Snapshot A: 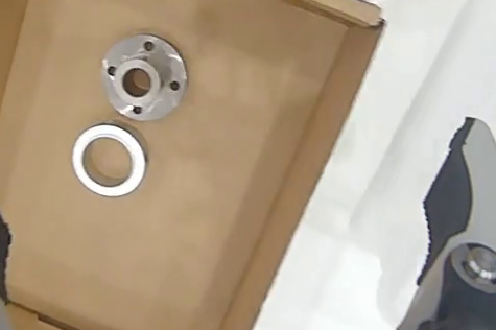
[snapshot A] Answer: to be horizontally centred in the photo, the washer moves right.
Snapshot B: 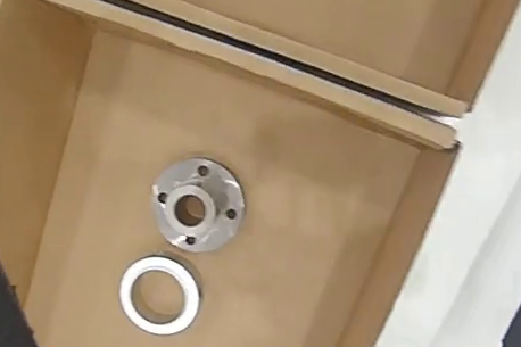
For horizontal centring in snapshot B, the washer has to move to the right.
